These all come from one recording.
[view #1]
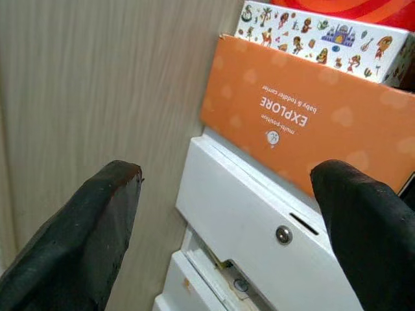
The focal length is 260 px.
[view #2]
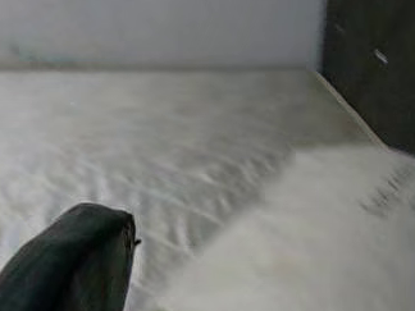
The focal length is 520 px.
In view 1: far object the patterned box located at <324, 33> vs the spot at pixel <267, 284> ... the spot at pixel <267, 284>
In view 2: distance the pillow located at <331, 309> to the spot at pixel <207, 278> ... 127 mm
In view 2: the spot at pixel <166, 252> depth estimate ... 749 mm
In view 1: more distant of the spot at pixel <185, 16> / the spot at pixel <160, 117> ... the spot at pixel <160, 117>
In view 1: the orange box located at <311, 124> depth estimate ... 265 mm
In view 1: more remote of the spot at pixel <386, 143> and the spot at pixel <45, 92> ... the spot at pixel <45, 92>
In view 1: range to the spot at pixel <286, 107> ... 283 mm
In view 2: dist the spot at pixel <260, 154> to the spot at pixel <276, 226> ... 482 mm
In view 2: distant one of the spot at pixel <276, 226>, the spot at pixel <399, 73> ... the spot at pixel <399, 73>
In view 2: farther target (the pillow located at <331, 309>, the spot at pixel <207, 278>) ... the spot at pixel <207, 278>
